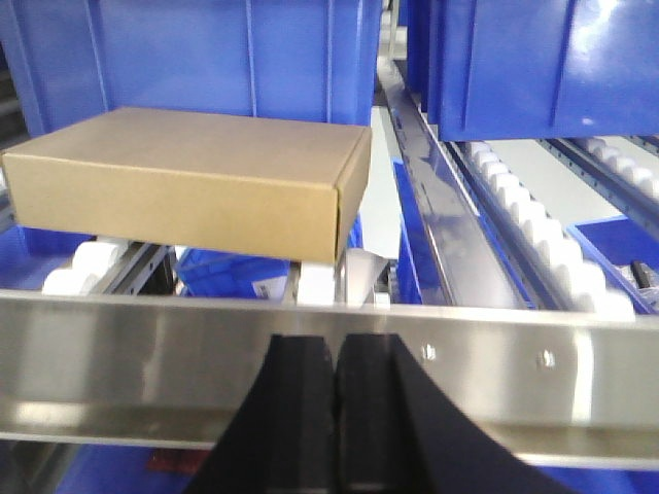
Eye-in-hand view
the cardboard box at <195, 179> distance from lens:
12.4 inches.
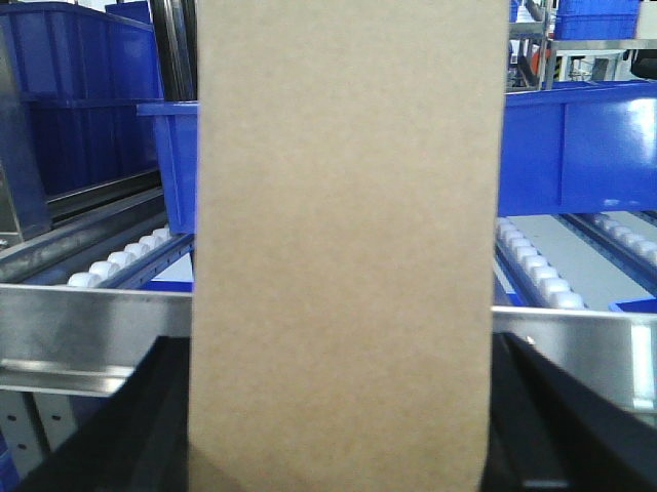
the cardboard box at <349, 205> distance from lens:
3.2 inches.
